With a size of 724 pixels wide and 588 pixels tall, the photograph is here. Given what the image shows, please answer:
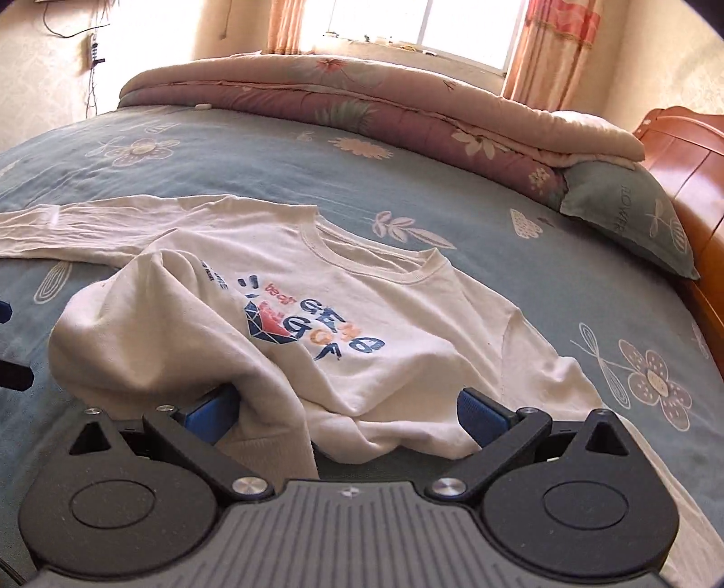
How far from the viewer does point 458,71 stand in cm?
180.7

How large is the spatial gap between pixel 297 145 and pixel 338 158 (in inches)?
4.23

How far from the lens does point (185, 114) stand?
0.788 metres

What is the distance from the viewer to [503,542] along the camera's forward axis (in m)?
0.040

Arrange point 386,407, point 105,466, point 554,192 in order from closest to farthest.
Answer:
point 105,466, point 386,407, point 554,192

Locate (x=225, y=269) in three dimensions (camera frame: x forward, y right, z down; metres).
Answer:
(0.298, -0.116, -0.038)

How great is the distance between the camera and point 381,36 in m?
1.874

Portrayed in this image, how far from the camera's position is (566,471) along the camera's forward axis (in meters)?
0.054

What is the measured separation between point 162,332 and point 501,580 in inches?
5.64

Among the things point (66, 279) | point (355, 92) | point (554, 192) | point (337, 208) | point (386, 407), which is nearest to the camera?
point (386, 407)

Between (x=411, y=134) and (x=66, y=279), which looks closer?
(x=66, y=279)

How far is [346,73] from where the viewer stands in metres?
0.750

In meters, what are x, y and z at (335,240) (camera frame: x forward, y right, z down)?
(0.376, -0.017, -0.079)

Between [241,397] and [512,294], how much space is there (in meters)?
0.339

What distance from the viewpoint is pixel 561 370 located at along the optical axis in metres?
0.270

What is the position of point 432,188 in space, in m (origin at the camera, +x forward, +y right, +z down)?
(0.589, 0.152, -0.228)

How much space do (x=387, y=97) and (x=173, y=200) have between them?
0.655m

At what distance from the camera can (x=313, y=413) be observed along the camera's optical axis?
180 millimetres

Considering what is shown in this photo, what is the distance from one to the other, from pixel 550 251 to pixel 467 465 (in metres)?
0.543

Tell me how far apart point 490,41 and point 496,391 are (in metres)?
2.586

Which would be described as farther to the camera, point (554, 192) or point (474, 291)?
point (554, 192)

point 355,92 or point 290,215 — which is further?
point 355,92

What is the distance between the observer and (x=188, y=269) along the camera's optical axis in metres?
0.164
